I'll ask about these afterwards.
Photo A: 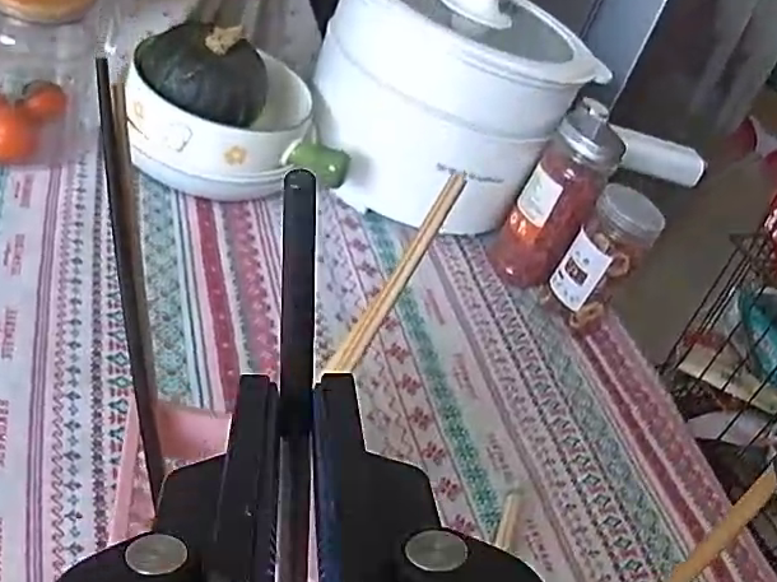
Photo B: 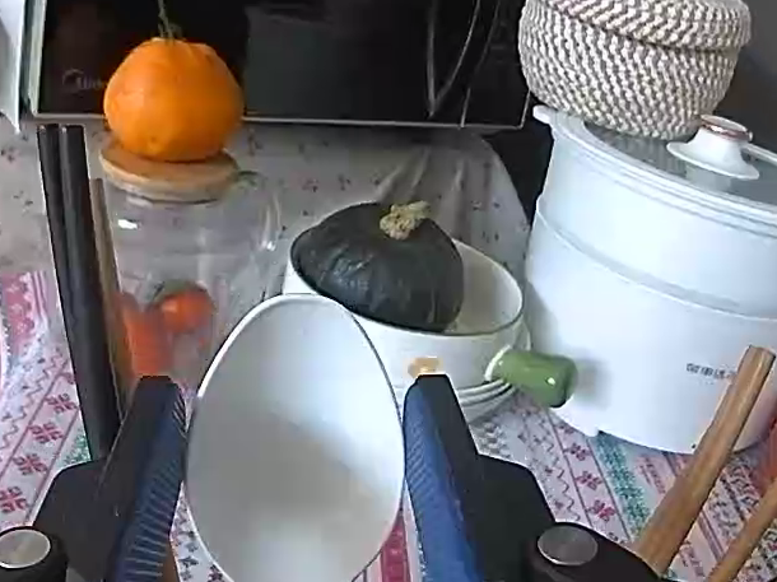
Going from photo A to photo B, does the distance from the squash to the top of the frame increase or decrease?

Increase

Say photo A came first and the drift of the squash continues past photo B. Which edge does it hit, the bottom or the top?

The bottom

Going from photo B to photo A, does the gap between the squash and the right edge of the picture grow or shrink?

Grow

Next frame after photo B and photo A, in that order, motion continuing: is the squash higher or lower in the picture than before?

Higher

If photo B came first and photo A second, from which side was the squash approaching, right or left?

Right

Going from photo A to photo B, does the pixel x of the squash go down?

No

